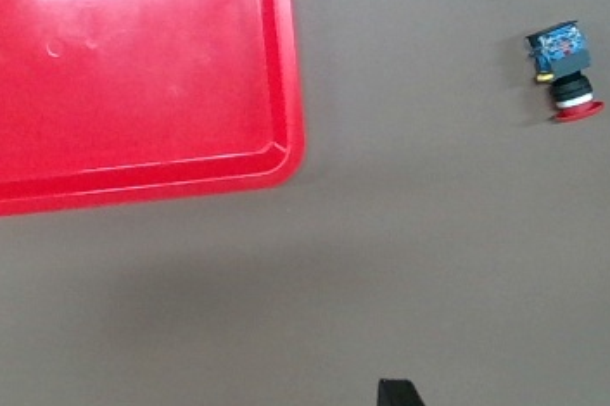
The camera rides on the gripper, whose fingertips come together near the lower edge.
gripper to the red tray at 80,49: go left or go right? Left, no doubt.
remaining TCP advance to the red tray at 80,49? Something like 0.403 m.
